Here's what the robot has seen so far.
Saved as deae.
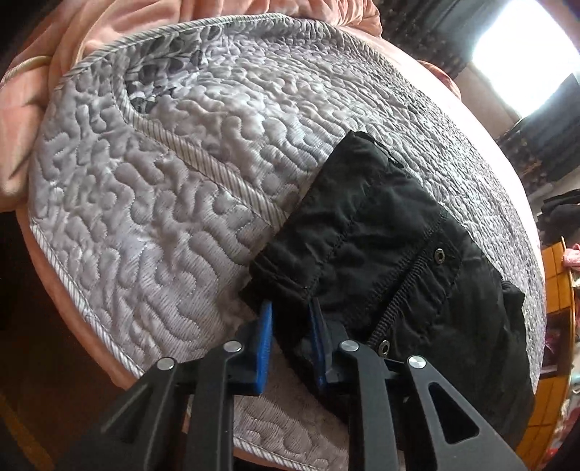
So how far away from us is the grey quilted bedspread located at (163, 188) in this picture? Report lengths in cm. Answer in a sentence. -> It's roughly 14.7 cm from the lens.
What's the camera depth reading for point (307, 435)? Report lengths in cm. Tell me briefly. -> Close to 12.0 cm.
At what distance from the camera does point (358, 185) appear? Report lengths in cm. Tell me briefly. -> 14.0 cm, roughly.
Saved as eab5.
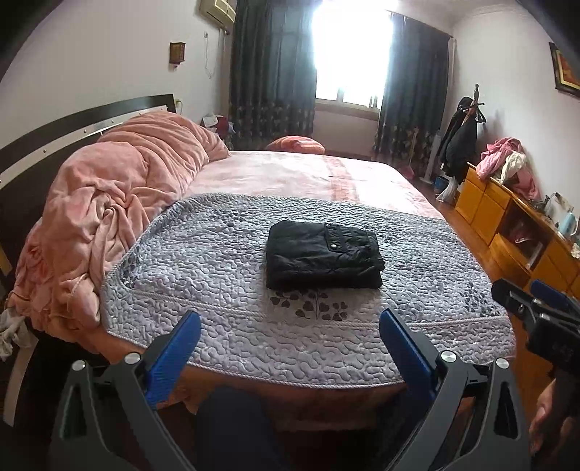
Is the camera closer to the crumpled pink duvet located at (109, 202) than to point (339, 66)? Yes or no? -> Yes
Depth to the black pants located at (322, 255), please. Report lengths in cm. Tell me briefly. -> Looks like 56.8 cm.
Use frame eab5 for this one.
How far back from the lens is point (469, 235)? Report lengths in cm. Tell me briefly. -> Estimated at 173.6 cm.
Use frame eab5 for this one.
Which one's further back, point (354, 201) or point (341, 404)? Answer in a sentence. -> It's point (354, 201).
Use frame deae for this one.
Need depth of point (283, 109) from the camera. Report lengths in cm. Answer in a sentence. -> Its depth is about 19.2 cm.
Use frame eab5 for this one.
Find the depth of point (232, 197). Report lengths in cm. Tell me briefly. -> Around 95.5 cm.
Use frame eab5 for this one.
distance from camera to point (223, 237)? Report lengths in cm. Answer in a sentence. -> The depth is 71.7 cm.
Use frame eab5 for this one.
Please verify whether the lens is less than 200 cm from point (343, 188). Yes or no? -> Yes
